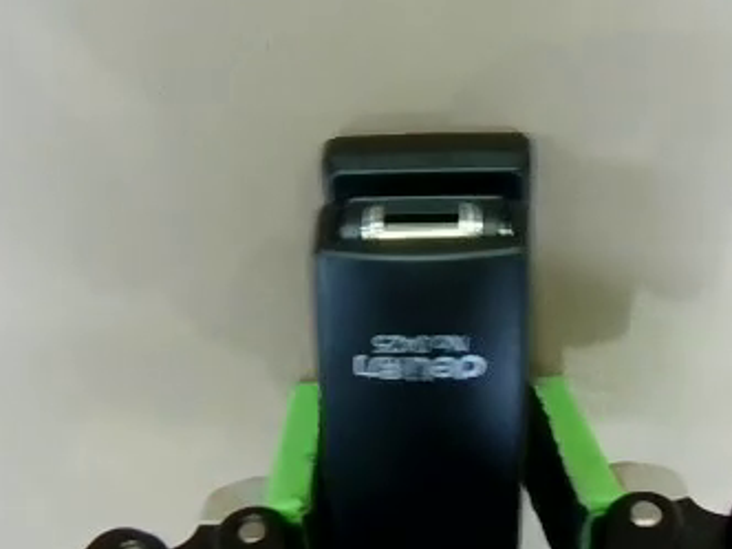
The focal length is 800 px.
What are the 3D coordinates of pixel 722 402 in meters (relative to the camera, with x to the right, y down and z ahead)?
(0.074, 0.028, 0.155)

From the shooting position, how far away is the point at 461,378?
10.4 cm

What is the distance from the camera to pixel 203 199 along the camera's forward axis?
5.44 inches

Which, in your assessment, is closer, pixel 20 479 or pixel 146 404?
pixel 146 404

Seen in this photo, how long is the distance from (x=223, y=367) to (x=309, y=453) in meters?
0.04

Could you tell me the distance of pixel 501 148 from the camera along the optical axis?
12.1cm

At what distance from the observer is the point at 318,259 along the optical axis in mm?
101

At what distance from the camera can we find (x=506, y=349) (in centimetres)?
10.3

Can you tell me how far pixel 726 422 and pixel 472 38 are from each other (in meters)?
0.10

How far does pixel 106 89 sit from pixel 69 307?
5.1cm

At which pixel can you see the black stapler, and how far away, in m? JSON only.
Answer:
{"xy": [426, 373], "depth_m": 0.104}

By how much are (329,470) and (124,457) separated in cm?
9.1

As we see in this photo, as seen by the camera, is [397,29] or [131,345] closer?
[397,29]

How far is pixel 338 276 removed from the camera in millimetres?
101

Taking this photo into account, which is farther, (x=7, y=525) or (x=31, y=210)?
(x=7, y=525)

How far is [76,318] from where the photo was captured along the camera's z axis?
15.9 centimetres

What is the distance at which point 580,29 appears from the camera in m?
0.11

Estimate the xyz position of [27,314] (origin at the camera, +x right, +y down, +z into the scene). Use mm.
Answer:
(-72, 10, 160)
